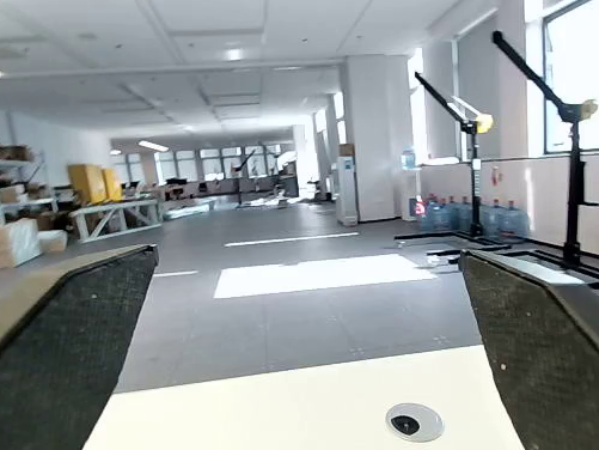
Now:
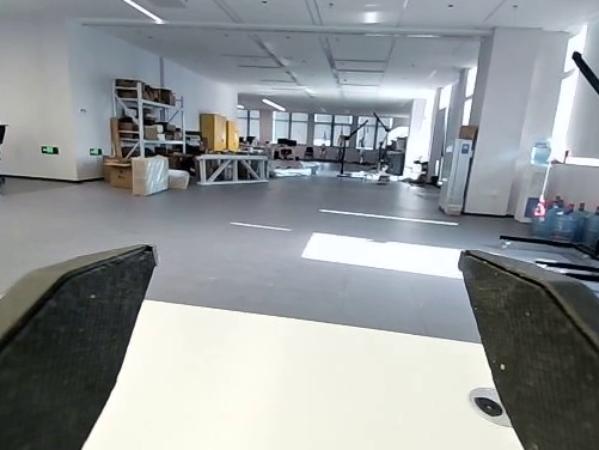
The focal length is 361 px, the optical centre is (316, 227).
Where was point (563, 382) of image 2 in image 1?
on the gripper
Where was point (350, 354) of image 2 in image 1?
[258, 408]
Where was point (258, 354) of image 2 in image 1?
[152, 443]
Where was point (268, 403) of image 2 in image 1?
out of view
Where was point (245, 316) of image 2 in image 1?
[133, 399]
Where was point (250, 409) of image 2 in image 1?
out of view
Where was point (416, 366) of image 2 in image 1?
[326, 399]
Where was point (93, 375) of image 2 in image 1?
on the gripper
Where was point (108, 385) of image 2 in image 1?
on the gripper
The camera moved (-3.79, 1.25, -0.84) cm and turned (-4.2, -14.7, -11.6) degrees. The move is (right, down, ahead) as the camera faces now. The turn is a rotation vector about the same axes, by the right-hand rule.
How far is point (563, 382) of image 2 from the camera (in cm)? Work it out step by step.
Match in image 1: it moves with the camera, so can't triangulate
Estimated depth: about 5.9 cm
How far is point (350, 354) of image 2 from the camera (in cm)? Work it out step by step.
Match in image 1: (258, 408)
Lens distortion: small
With the camera's turn undone = (258, 408) rotated by (4.2, 14.7, 11.6) degrees = (320, 368)
Shift in x = 320 - 350 = -30 px
Pixels from centre = 320 - 316 = 4 px
Depth = (focal length * move right - pixels from centre * move ahead) / shift = (361 * (-3.79) - 4 * (-0.84)) / (-30) = (-1368.19 - (-3.36)) / (-30) = -1364.83 / (-30) = 45.5 cm
